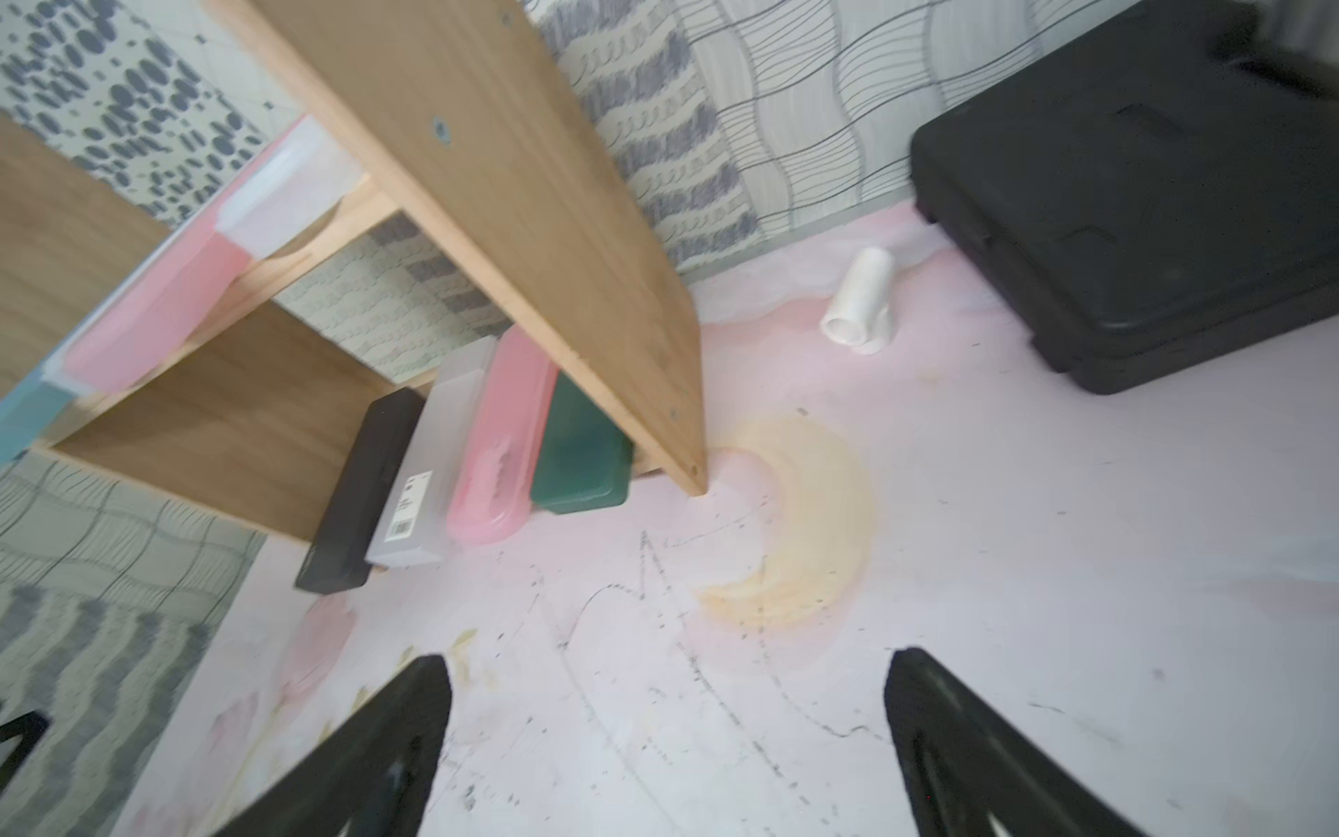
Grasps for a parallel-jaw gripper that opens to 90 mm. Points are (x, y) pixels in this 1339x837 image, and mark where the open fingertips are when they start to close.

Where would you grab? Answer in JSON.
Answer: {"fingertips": [[814, 345], [916, 280]]}

